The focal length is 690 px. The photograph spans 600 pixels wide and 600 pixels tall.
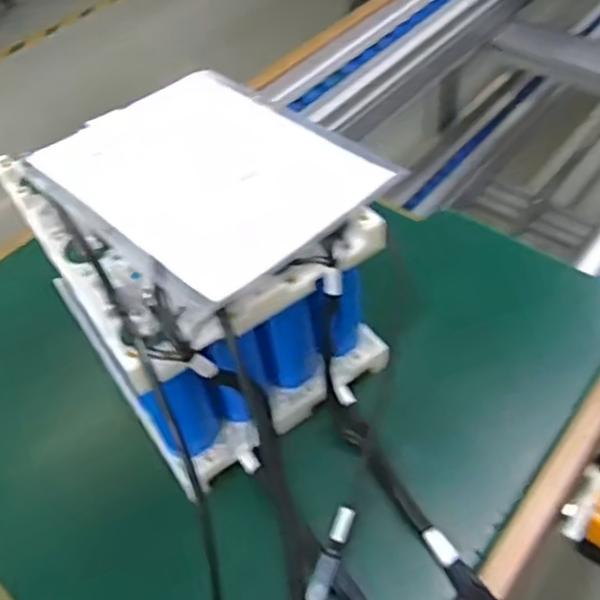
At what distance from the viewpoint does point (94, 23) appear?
2533 mm

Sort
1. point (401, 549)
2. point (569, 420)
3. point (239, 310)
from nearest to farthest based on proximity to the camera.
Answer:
point (239, 310), point (401, 549), point (569, 420)

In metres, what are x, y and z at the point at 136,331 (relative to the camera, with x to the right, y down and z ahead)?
(-0.090, 0.016, 0.401)

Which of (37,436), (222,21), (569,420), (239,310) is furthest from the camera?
(222,21)

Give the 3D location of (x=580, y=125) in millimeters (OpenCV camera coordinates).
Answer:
(585, -365, 1369)

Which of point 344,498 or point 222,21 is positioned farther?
point 222,21

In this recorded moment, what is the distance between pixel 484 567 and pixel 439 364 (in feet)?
0.488

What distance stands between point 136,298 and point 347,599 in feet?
0.730

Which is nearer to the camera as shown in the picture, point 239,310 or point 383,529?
point 239,310

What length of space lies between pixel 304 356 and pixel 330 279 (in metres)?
0.094

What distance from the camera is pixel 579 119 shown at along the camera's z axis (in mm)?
1367

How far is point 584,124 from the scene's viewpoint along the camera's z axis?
1.368 meters

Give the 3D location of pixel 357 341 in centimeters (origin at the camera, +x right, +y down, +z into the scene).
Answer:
(4.6, 3.1, 54.3)

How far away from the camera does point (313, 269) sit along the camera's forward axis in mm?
427

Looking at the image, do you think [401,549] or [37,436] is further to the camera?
[37,436]

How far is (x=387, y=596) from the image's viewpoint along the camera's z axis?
1.463 ft

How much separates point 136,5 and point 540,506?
249.1 centimetres

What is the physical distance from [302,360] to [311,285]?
0.095 metres

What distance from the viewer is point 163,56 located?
260.2 centimetres

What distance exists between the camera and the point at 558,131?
1.384 meters

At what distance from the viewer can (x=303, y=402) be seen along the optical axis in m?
0.521

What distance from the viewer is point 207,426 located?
50.0 centimetres

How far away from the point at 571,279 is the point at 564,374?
0.095 m
